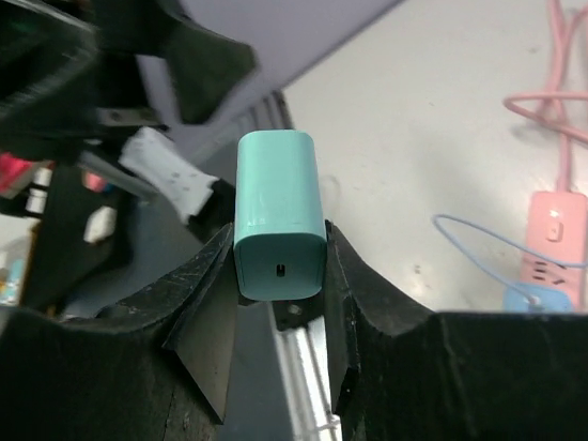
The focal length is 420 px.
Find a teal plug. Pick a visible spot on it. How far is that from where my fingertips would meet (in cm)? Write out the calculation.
Where the fingertips would meet: pixel (282, 234), depth ≈ 14.9 cm
Teal plug: pixel (280, 232), depth ≈ 11.5 cm
Ahead = object depth - fingertip depth = 11.5 - 14.9 = -3.4 cm
Right of the fingertips ≈ 0.1 cm
Down from the fingertips ≈ -0.5 cm
Distance = √(ahead² + right² + down²) = √((-3.4)² + 0.1² + (-0.5)²) = 3.4 cm
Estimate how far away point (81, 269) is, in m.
0.748
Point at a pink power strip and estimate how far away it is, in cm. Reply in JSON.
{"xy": [558, 213], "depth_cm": 36.1}
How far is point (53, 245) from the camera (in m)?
0.855
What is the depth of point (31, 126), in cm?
19.3
